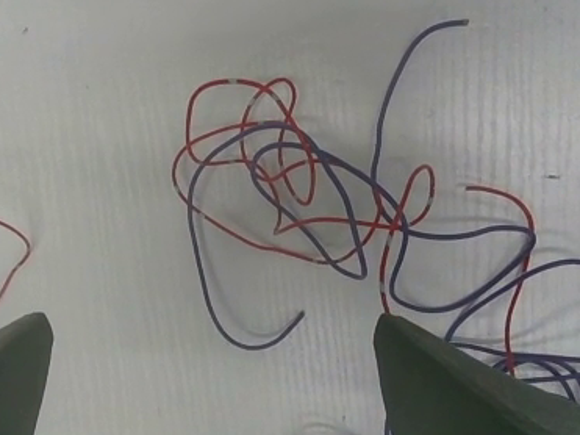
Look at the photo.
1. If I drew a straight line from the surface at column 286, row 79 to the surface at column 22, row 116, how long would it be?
approx 0.115m
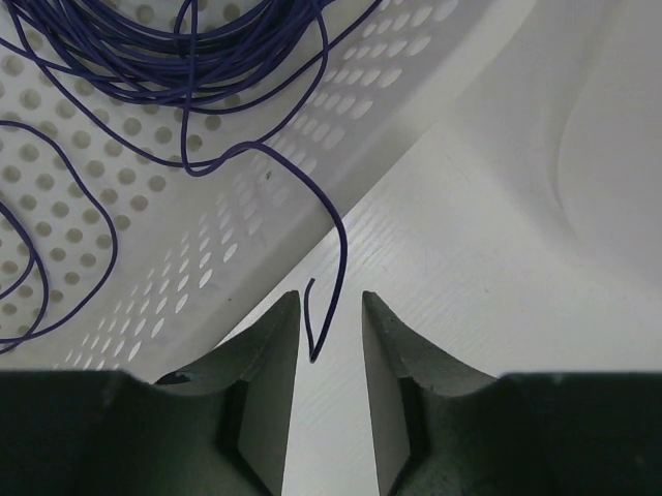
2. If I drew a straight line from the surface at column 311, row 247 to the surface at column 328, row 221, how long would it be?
approx 0.008m
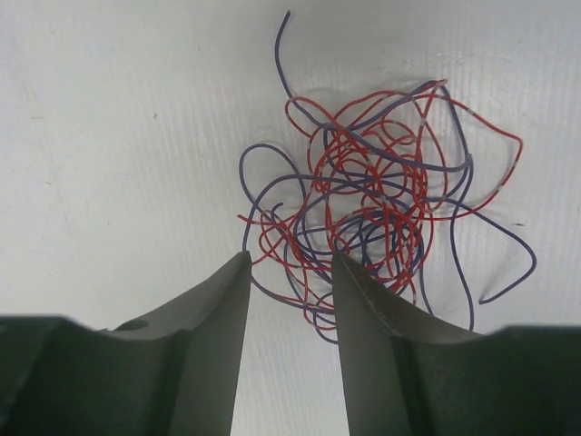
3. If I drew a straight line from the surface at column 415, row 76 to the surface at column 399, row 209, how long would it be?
approx 0.069m
